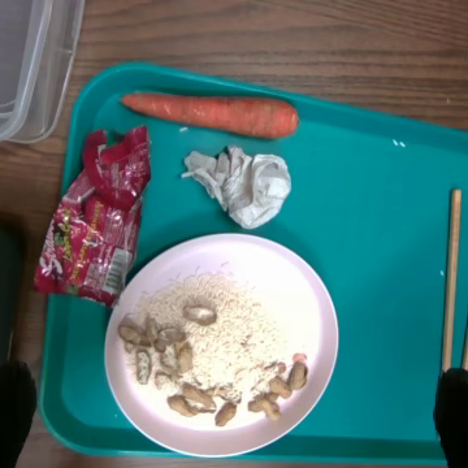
Input: Looking at the picture, would you say the carrot at pixel (263, 117) is left or right of the teal tray at pixel (360, 221)?
A: right
B: left
Output: B
Input: The carrot at pixel (263, 117) doesn't move. Which direction in the frame, up or down, does the red wrapper at pixel (89, 251) have to travel to reach it?
A: down
B: up
Output: B
Input: In the wrist camera image, does the teal tray at pixel (360, 221) need to be moved right or left to be at the red wrapper at pixel (89, 251)?
A: left
B: right
Output: A
